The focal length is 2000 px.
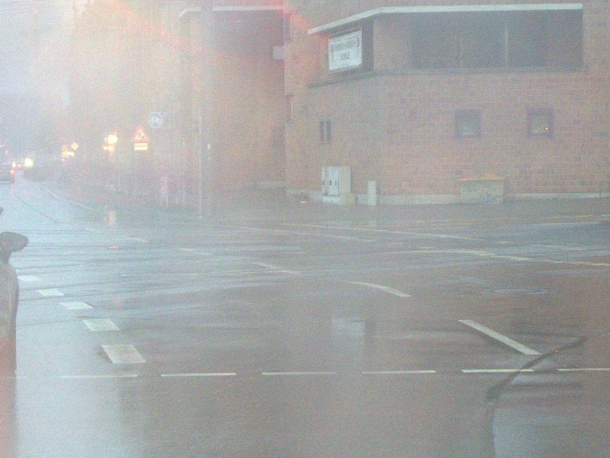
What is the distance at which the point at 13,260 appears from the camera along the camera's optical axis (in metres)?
11.1

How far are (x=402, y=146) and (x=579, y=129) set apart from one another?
590 cm

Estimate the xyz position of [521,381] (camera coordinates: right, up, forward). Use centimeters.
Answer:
(151, -105, 1393)

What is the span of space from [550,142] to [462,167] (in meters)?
3.05

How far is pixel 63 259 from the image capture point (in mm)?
11044

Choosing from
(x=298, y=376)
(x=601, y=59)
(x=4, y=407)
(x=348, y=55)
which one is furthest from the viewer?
(x=348, y=55)

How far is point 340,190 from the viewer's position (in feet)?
242

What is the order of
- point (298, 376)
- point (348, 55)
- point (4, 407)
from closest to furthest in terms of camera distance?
point (4, 407)
point (298, 376)
point (348, 55)

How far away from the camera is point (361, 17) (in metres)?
72.0

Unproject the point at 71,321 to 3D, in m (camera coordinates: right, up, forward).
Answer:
(-1.29, -0.50, 11.09)

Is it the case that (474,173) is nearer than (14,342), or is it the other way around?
(14,342)

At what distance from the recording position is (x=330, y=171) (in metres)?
78.2

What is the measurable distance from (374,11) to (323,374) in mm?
56683

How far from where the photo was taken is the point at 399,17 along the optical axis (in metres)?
68.1

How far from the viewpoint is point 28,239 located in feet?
36.3

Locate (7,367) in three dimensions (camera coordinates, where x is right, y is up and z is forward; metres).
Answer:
(-1.61, -0.75, 10.99)

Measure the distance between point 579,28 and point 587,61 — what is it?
3.67 ft

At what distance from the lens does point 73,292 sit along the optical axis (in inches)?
430

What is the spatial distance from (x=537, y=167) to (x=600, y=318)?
5.36 meters

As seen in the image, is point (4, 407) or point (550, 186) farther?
point (550, 186)

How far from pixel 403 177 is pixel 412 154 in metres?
0.81

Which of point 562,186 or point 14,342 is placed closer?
point 14,342

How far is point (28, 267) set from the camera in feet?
36.2
